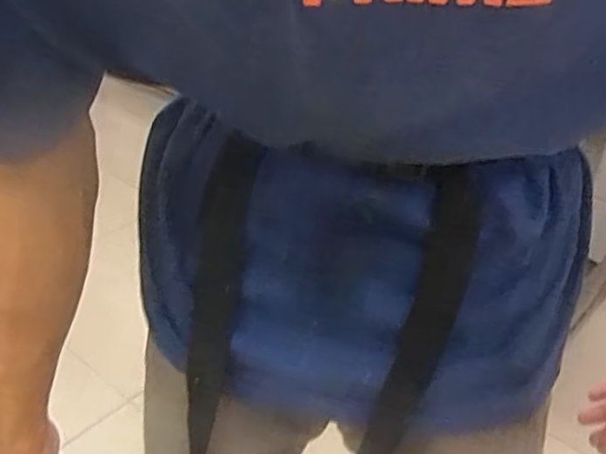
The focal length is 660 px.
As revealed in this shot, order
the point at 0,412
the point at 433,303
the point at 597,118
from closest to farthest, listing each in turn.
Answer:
the point at 597,118 → the point at 433,303 → the point at 0,412

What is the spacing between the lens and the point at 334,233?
45.3 cm

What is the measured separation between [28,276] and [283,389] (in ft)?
0.697

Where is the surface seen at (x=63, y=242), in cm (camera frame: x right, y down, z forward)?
(-16.9, 1.1, 46.5)

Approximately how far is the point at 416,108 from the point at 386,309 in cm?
19.1

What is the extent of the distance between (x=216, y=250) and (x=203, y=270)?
2.0 centimetres

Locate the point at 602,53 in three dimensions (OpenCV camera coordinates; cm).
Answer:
(13.0, -7.5, 28.9)

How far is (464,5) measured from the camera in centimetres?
26.1

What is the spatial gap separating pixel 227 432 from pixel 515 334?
0.248 meters

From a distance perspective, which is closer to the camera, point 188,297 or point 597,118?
point 597,118

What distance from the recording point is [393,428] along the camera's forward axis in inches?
21.05

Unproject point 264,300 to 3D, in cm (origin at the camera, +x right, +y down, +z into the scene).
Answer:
(-2.8, 5.4, 48.6)

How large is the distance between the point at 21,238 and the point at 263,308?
0.574 ft

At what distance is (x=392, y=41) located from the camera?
0.280 metres

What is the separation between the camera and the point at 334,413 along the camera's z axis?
0.540m

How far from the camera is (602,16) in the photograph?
0.269m

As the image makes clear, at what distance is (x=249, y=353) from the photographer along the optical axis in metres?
0.510

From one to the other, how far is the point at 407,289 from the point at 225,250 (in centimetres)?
13.5

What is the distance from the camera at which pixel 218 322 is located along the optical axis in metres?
0.503

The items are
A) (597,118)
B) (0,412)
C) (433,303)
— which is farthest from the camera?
(0,412)

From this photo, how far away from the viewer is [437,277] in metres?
0.456

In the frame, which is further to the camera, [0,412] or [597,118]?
[0,412]

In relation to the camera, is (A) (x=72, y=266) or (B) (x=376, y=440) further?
(B) (x=376, y=440)
